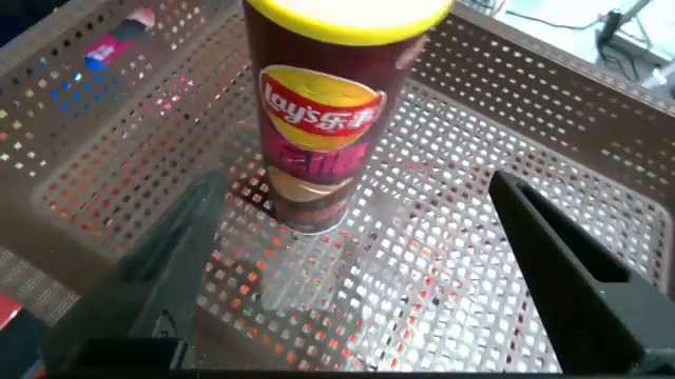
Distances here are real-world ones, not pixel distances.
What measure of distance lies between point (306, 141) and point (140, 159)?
0.673 feet

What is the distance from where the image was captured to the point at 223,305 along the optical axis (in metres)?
0.255

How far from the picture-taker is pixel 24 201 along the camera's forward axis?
0.848ft

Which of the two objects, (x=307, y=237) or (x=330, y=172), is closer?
(x=330, y=172)

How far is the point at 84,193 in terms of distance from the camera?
10.77 inches

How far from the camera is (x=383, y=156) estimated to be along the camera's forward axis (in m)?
0.323

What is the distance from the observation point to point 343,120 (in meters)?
0.130

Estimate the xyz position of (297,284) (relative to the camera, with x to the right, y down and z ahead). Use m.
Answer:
(-0.028, 0.075, 0.269)

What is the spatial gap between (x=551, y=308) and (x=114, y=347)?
100 millimetres

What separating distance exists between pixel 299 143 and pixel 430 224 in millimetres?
192

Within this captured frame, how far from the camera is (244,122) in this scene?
31.4 centimetres

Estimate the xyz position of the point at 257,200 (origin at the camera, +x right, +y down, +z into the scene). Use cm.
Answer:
(-6.3, 1.0, 28.8)

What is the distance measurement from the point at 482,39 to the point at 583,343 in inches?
11.31

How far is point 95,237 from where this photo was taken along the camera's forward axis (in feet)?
0.865

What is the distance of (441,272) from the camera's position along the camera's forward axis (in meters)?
0.289

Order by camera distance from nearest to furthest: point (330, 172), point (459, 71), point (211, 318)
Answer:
point (330, 172) → point (211, 318) → point (459, 71)

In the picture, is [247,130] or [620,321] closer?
[620,321]

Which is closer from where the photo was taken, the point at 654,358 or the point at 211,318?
the point at 654,358

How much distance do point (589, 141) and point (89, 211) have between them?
0.437 m

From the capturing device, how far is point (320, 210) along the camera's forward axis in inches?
8.85

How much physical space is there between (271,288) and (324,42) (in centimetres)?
21.0

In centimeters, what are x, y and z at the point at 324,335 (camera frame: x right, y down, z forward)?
(-0.7, 10.9, 25.8)

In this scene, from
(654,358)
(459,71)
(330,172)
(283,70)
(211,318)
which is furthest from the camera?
(459,71)
